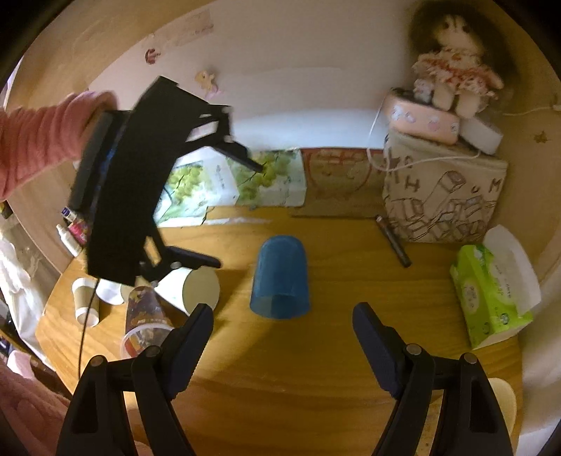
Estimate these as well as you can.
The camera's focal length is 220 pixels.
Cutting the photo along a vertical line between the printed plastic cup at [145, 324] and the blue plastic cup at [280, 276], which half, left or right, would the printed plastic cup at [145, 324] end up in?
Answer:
left
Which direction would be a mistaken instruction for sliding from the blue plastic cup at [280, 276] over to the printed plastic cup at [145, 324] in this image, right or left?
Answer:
right
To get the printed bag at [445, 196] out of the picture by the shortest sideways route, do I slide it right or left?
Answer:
right
